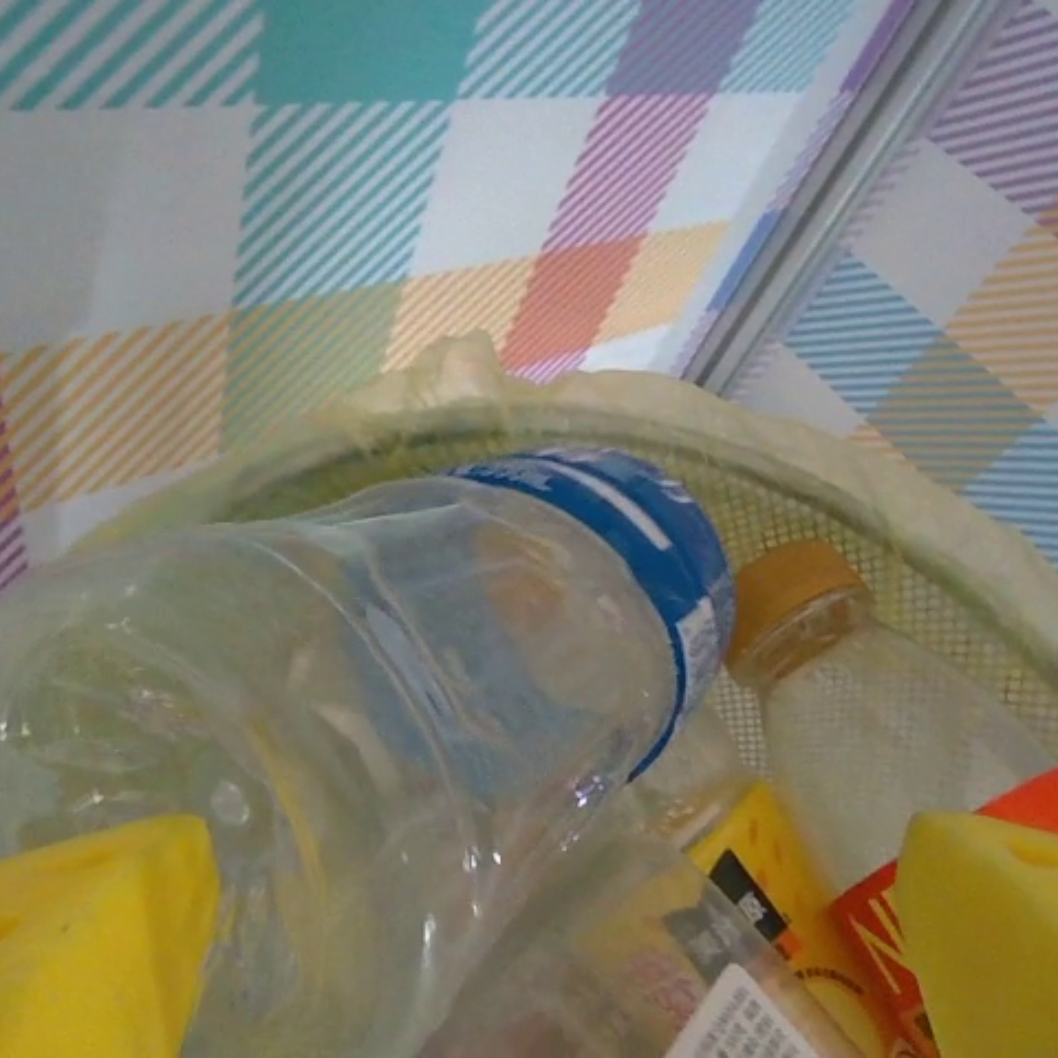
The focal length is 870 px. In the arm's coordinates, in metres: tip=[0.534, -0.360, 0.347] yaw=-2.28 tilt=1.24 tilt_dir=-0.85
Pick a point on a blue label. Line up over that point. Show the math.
Blue label: at (622, 497)
Where the gripper would land: (445, 978)
Offset right in the picture ≈ 0.016 m
Offset up in the picture ≈ 0.069 m
Picture right, in the arm's axes = (cos(yaw), sin(yaw)) = (cos(-2.28), sin(-2.28)) = (-0.651, -0.759)
Picture up, in the arm's axes = (-sin(yaw), cos(yaw)) = (0.759, -0.651)
Move = offset right × picture right + offset up × picture up = 0.016 × (-0.651, -0.759) + 0.069 × (0.759, -0.651) = (0.042, -0.057) m
Target = tip + move = (0.534, -0.360) + (0.042, -0.057) = (0.576, -0.417) m
Length of the move = √(0.042² + (-0.057)²) = 0.071 m
Lined up before moving (within 0.02 m)? 0.071 ≥ 0.02, so no
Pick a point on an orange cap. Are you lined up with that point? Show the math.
Orange cap: at (799, 571)
Where the gripper would land: (445, 978)
Offset right in the picture ≈ 0.081 m
Offset up in the picture ≈ 0.099 m
Picture right, in the arm's axes = (cos(yaw), sin(yaw)) = (cos(-2.28), sin(-2.28)) = (-0.651, -0.759)
Picture up, in the arm's axes = (-sin(yaw), cos(yaw)) = (0.759, -0.651)
Move = offset right × picture right + offset up × picture up = 0.081 × (-0.651, -0.759) + 0.099 × (0.759, -0.651) = (0.022, -0.126) m
Target = tip + move = (0.534, -0.360) + (0.022, -0.126) = (0.556, -0.486) m
Length of the move = √(0.022² + (-0.126)²) = 0.128 m
Lined up (within 0.02 m)? 0.128 ≥ 0.02, so no
